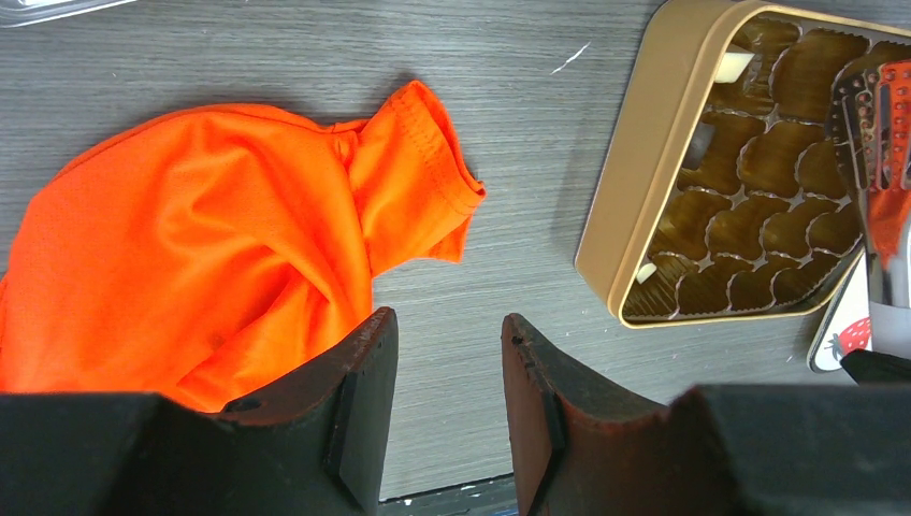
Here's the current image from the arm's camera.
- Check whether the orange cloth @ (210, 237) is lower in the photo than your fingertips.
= no
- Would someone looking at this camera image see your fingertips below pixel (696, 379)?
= no
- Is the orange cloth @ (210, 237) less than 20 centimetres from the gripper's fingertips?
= yes
